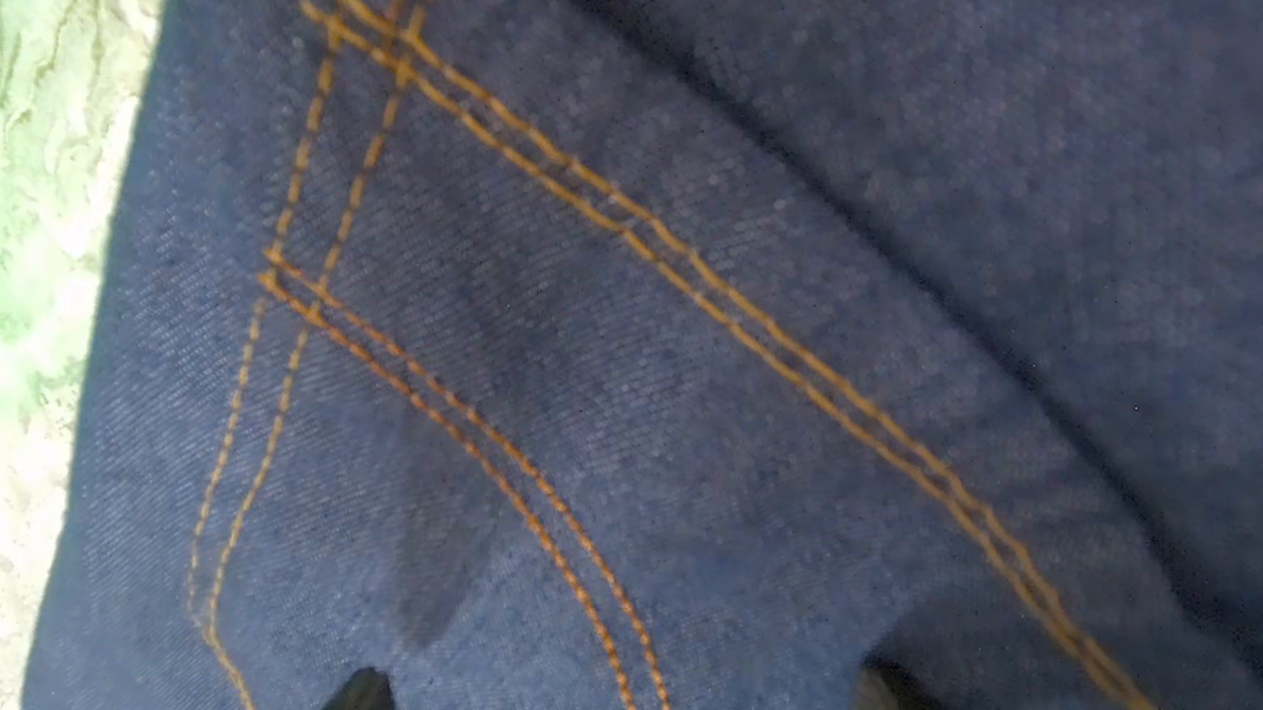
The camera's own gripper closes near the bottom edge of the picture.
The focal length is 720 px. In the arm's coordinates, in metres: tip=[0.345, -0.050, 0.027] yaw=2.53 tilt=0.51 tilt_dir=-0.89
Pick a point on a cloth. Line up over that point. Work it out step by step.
Cloth: at (914, 179)
Spot straight below the gripper: (653, 650)
Error right in the picture ≈ 0.027 m
Error up in the picture ≈ 0.066 m
Picture right, in the arm's axes = (cos(yaw), sin(yaw)) = (cos(2.53), sin(2.53)) = (-0.819, 0.574)
Picture up, in the arm's axes = (-sin(yaw), cos(yaw)) = (-0.574, -0.819)
Move = error right × picture right + error up × picture up = 0.027 × (-0.819, 0.574) + 0.066 × (-0.574, -0.819) = (-0.060, -0.039) m
Goal = tip + move = (0.345, -0.050) + (-0.060, -0.039) = (0.285, -0.089) m
Distance to move = √((-0.060)² + (-0.039)²) = 0.072 m
Lined up before moving (within 0.02 m)? 0.072 ≥ 0.02, so no
